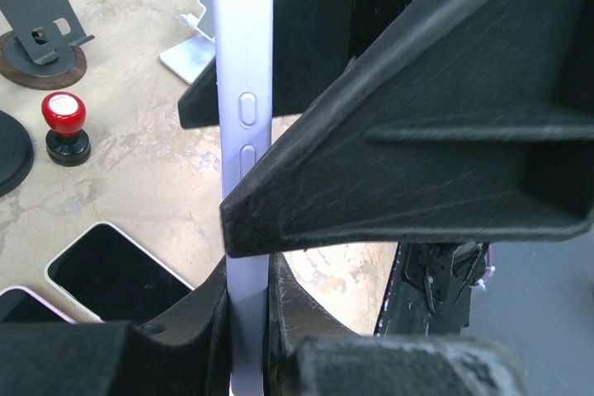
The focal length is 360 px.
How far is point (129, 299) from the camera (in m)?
0.32
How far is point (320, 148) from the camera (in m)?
0.06
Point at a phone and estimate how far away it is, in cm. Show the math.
Position in the image: (110, 276)
Opposite edges: (89, 314), (143, 248)
Apparent size = √((143 − 89)² + (314 − 248)²) = 85 px
Physical size ≈ 7.4 cm
Depth = focal length × physical size ÷ apparent size = 360 × 7.4 ÷ 85 = 31.3 cm
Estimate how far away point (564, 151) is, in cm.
7.5
